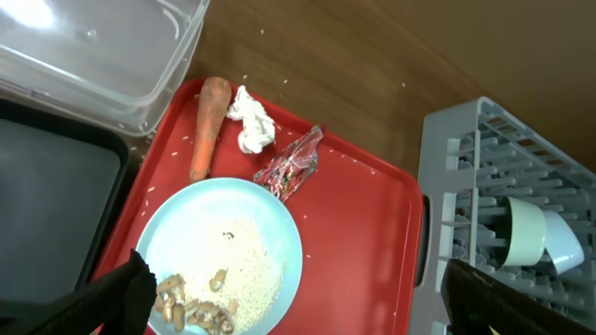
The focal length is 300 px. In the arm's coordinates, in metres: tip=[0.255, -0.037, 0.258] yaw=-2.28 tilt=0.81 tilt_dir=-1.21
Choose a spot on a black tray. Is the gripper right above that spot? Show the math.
Black tray: at (47, 214)
Spot straight below the gripper: (185, 249)
Gap right in the image ≈ -0.127 m
Gap up in the image ≈ 0.031 m
Image right, in the arm's axes = (cos(yaw), sin(yaw)) = (cos(-2.28), sin(-2.28)) = (-0.651, -0.759)
Image up, in the arm's axes = (-sin(yaw), cos(yaw)) = (0.759, -0.651)
Move = gap right × image right + gap up × image up = -0.127 × (-0.651, -0.759) + 0.031 × (0.759, -0.651) = (0.106, 0.076) m
Goal = tip + move = (0.255, -0.037) + (0.106, 0.076) = (0.361, 0.039) m
Length of the move = √(0.106² + 0.076²) = 0.130 m
Lined up (within 0.02 m)? 0.130 ≥ 0.02, so no
